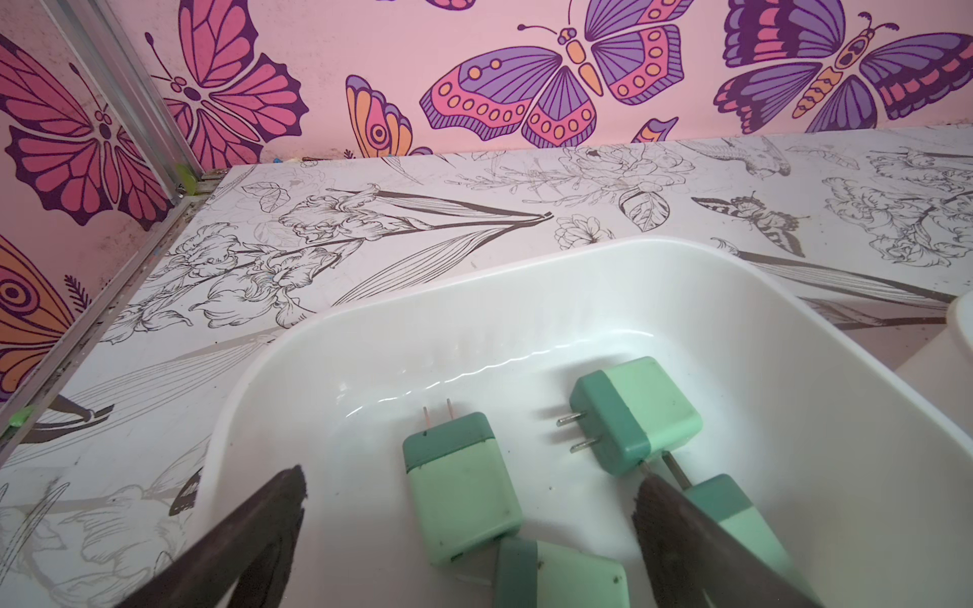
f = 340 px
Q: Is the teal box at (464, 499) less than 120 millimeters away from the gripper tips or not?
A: Yep
